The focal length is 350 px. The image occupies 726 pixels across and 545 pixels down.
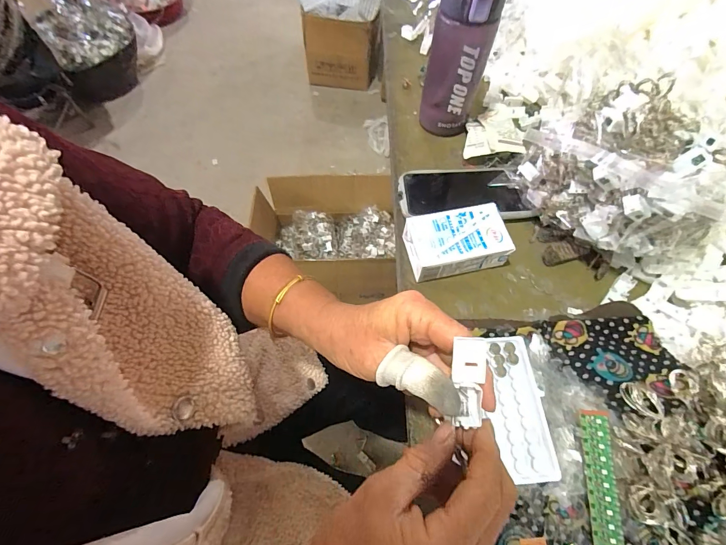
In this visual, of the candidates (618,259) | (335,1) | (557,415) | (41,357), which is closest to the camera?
(41,357)

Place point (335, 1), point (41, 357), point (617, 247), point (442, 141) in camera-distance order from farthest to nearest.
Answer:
point (335, 1) → point (442, 141) → point (617, 247) → point (41, 357)

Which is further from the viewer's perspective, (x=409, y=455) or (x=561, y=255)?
(x=561, y=255)

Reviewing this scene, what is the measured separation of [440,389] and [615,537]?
230 mm

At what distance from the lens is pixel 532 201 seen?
436mm

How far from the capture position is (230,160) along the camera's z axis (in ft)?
4.702

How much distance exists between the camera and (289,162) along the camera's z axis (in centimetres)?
140.3

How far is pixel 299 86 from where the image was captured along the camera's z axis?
1646 mm

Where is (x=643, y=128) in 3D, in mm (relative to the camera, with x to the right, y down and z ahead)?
(270, -139, 341)

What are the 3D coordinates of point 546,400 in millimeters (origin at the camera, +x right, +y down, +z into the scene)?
(178, 124, 342)

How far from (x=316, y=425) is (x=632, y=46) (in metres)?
0.689

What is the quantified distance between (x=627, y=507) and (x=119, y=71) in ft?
6.472

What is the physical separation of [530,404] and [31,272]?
0.379 meters

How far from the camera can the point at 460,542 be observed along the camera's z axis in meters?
0.168

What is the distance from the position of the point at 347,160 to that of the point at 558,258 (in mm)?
1141

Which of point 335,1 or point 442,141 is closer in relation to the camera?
point 442,141

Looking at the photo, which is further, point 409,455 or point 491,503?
point 409,455

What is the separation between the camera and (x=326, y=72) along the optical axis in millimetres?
1552

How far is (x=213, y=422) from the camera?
26.8cm

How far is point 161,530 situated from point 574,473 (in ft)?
1.069

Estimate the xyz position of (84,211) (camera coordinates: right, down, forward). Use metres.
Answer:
(-0.161, -0.035, 0.204)

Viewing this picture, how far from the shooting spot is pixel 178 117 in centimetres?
158.4

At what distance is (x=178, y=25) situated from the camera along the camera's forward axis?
1821 millimetres
